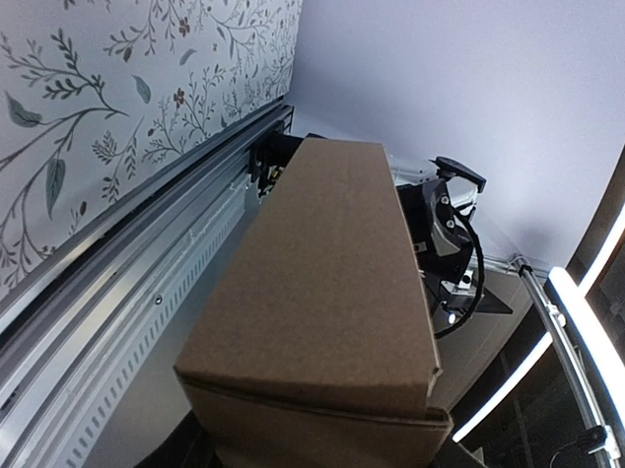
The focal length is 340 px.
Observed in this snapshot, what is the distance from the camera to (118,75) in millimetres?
175

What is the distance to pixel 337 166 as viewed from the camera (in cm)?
14.8

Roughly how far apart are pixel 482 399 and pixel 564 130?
303.9 cm

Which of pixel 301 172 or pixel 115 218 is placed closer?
pixel 301 172

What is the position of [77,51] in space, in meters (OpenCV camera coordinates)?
(-0.128, -0.099, 0.133)

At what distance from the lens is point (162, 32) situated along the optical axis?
0.669 feet

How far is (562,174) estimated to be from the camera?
0.718 m

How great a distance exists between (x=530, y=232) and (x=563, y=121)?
0.318 m

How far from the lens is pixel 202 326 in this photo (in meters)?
0.066

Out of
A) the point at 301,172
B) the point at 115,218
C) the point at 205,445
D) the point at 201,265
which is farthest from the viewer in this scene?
the point at 201,265

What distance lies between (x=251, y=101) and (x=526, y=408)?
324.2 centimetres

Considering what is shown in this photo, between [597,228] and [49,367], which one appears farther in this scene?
[597,228]

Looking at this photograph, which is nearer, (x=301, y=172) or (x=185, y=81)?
(x=301, y=172)

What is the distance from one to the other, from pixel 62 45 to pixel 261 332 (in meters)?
0.175

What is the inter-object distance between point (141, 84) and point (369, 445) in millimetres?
248

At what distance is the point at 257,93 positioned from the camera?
1.584ft

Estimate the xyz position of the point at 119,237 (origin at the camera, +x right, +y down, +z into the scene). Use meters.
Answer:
(-0.154, 0.004, 0.239)

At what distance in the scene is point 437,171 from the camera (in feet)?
2.037

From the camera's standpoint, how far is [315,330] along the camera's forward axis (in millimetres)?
65

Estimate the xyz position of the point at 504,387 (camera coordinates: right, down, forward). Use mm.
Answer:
(1608, 1294, 2311)

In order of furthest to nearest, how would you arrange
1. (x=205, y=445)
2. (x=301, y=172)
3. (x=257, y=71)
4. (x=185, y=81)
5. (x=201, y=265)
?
1. (x=257, y=71)
2. (x=201, y=265)
3. (x=185, y=81)
4. (x=301, y=172)
5. (x=205, y=445)

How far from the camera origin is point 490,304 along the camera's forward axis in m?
0.811

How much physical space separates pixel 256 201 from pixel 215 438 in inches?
22.87
